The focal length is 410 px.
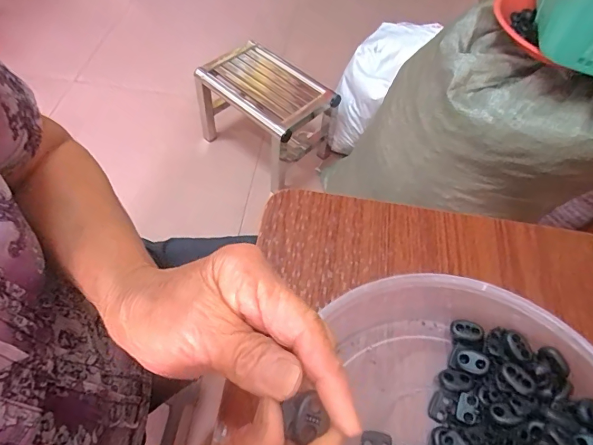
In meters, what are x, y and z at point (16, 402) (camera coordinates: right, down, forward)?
(-0.156, 0.100, 0.228)

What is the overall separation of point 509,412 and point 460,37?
0.476 meters

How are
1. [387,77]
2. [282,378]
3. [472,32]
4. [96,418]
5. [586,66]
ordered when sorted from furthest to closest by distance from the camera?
[387,77]
[472,32]
[586,66]
[96,418]
[282,378]

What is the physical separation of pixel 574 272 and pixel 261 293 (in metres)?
0.285

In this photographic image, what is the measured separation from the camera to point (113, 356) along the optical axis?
0.319 meters

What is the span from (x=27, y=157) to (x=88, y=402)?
174mm

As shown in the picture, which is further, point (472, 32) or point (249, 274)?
point (472, 32)

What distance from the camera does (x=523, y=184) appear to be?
532mm

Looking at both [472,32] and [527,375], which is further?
[472,32]

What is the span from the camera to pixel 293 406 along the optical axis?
17.1cm

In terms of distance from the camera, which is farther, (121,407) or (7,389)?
(121,407)

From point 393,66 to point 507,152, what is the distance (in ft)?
1.547

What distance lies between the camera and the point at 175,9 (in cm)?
171.4

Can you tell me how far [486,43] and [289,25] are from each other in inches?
51.23

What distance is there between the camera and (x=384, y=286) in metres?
0.271

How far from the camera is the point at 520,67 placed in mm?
530

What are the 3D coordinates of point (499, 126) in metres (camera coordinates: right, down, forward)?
(0.247, -0.117, 0.498)

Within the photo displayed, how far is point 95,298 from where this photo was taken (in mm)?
225

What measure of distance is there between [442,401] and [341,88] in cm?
85.5

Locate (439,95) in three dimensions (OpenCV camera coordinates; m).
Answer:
(0.193, -0.170, 0.551)

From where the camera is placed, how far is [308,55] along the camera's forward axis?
172.8 cm

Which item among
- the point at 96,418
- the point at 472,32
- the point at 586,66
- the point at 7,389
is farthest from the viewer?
the point at 472,32

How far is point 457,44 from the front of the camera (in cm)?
54.2
